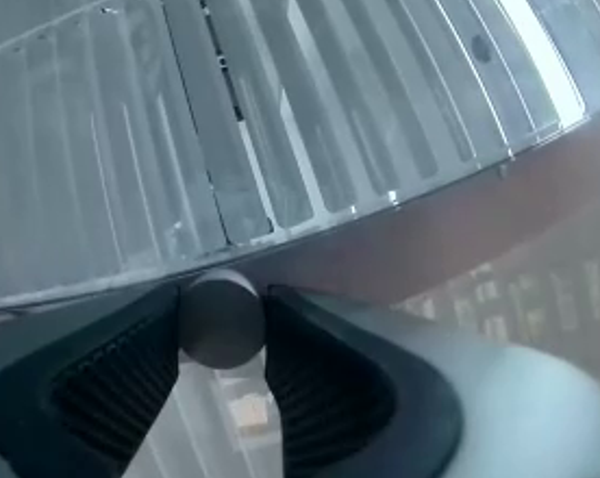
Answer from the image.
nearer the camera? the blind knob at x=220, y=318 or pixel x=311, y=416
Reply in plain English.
That would be pixel x=311, y=416.

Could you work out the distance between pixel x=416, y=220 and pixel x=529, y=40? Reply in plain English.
They're about 12.4cm apart.

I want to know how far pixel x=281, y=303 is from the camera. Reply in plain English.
10.0cm.

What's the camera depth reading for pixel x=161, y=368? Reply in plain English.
10.2cm.

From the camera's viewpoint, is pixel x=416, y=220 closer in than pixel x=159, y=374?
no

